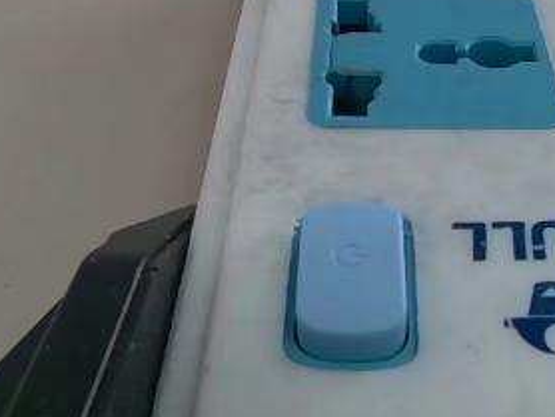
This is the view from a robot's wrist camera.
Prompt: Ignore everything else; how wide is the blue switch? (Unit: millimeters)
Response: 12mm

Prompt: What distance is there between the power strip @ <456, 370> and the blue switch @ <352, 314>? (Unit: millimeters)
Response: 11mm

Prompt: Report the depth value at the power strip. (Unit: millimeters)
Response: 74mm

